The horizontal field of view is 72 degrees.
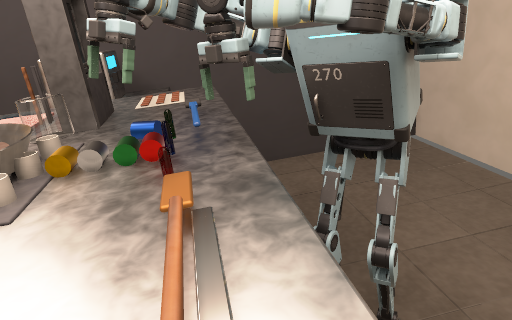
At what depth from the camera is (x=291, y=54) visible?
1143 mm

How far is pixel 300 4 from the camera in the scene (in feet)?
2.246

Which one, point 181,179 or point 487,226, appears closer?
point 181,179

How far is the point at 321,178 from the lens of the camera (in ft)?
9.732

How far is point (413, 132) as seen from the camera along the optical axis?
146.44 inches

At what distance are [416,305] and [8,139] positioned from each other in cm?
176.7

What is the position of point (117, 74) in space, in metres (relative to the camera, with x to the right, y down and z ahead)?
(-0.994, -0.614, 2.509)

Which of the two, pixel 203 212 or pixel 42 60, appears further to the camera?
pixel 42 60

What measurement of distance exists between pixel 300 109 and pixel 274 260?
9.747 ft

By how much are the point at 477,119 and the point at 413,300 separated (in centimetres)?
194.9

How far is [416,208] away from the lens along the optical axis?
234.4cm

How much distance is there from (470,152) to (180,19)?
290.0cm

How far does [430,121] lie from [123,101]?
285.9cm

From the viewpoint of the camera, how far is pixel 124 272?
20.64 inches

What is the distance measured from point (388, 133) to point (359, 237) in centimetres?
115.6

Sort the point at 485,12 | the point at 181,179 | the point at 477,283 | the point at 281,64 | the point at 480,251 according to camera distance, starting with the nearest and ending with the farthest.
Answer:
the point at 181,179 → the point at 281,64 → the point at 477,283 → the point at 480,251 → the point at 485,12

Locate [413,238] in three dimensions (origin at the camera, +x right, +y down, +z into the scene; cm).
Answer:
(91.9, 45.8, 203.8)

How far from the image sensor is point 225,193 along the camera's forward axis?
743mm

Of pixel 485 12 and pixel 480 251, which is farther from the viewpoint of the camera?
pixel 485 12

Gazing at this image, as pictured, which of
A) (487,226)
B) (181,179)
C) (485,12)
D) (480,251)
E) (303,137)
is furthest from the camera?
(303,137)

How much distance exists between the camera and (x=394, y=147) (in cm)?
122.6

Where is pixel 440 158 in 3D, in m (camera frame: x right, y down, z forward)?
(1.624, -0.013, 3.075)

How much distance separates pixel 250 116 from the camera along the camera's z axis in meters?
3.307
